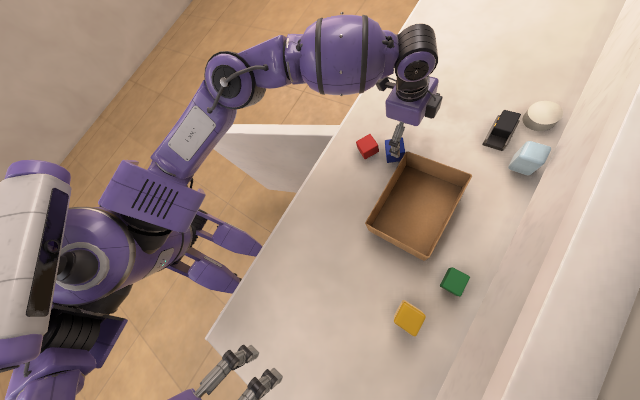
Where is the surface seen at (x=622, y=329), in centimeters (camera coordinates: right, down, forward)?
(29.1, 12.5, 22.6)

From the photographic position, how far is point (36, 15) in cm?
234.1

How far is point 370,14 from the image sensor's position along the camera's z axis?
2203 mm

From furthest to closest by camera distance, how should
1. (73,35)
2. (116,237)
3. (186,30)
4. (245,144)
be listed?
(186,30), (73,35), (245,144), (116,237)

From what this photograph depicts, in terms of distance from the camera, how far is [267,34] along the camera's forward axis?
2.564 metres

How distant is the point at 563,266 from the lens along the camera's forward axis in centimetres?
25.4

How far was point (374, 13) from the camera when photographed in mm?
2192

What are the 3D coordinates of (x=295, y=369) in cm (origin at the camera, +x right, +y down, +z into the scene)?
(-6.1, 42.5, 58.8)

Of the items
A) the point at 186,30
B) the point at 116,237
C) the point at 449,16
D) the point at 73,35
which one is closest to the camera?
the point at 116,237

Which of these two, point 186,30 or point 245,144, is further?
point 186,30

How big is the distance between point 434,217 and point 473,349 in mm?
294

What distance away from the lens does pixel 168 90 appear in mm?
2774

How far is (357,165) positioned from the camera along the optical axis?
72.0 cm

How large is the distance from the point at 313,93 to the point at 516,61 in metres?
1.643

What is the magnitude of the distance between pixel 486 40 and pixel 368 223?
27.20 inches

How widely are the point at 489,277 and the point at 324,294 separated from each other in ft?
1.284

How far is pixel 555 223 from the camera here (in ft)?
1.167

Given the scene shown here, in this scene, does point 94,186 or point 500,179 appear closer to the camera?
point 500,179

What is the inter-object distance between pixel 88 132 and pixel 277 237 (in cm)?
375.4

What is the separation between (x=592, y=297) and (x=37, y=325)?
2.340ft

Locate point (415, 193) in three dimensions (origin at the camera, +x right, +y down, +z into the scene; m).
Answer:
(0.259, -0.018, 0.637)

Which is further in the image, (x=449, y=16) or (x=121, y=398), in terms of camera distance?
(x=121, y=398)

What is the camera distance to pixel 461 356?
0.432 m
